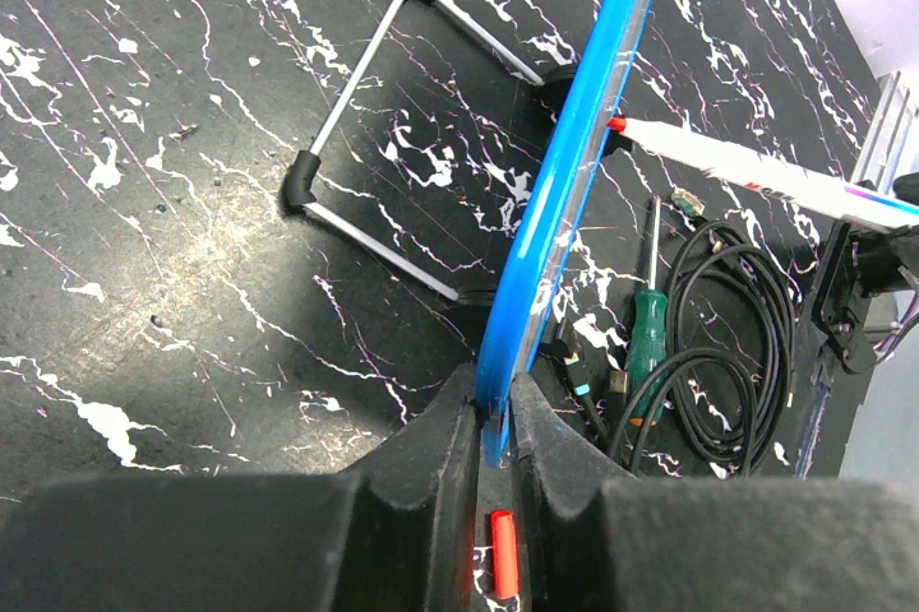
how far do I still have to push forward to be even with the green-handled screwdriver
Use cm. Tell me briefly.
Around 11.9cm to go.
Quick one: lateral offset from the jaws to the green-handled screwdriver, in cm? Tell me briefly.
Looks like 9.3cm to the right.
